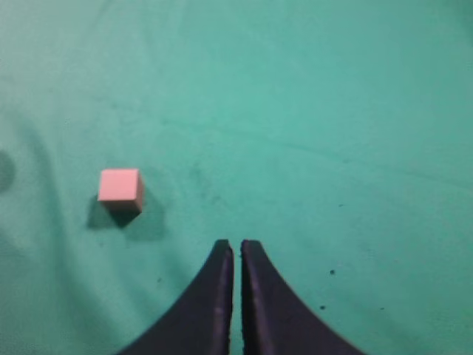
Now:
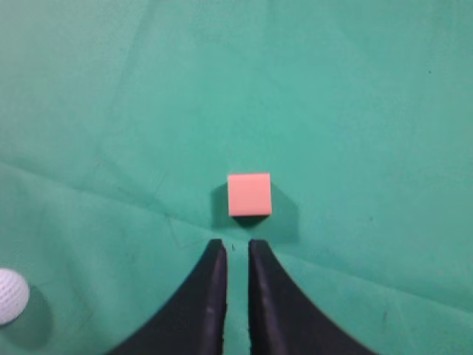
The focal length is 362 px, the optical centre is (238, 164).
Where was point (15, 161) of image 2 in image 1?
[2, 74]
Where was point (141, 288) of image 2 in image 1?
[93, 151]
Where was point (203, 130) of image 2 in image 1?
[148, 58]
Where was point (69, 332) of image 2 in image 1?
[29, 182]
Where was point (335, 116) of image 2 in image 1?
[240, 51]
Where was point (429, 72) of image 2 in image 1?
[298, 29]
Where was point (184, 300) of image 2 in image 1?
on the gripper
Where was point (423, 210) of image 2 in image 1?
[300, 100]
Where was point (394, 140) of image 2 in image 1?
[278, 63]
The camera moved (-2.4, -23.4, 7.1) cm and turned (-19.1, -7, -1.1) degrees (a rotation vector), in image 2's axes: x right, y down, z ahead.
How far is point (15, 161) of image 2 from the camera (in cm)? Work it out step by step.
Match in image 1: (2, 74)
Lens distortion: small
With the camera's turn undone = (2, 74) rotated by (19.1, 7, 1.1) degrees = (34, -63)
Shift in y = -63 - 161 = -224 px
Pixels from centre = -63 - 164 = -227 px
Depth = (focal length * move down - pixels from centre * move ahead) / shift = (362 * (-23.4) - (-227) * 7.1) / (-224) = (-8470.8 - (-1611.7)) / (-224) = -6859.1 / (-224) = 30.6 cm
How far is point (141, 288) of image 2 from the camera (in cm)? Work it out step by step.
Match in image 1: (93, 151)
Lens distortion: small
With the camera's turn undone = (93, 151) rotated by (19.1, 7, 1.1) degrees = (136, 25)
Shift in y = 25 - 288 = -263 px
Pixels from centre = 25 - 164 = -139 px
Depth = (focal length * move down - pixels from centre * move ahead) / shift = (362 * (-23.4) - (-139) * 7.1) / (-263) = (-8470.8 - (-986.9)) / (-263) = -7483.9 / (-263) = 28.5 cm
